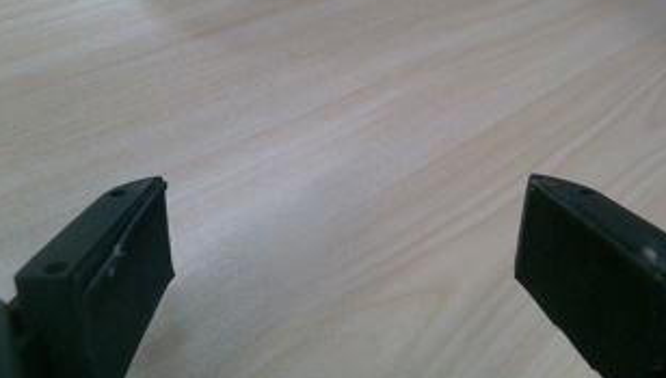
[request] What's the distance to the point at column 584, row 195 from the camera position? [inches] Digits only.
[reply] 3.5
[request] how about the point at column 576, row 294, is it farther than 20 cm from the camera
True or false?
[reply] False
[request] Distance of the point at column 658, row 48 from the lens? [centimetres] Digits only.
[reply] 25.2
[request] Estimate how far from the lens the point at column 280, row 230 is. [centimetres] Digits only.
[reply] 14.6
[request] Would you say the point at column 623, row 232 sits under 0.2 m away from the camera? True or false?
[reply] True
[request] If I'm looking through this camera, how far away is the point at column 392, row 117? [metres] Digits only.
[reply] 0.178
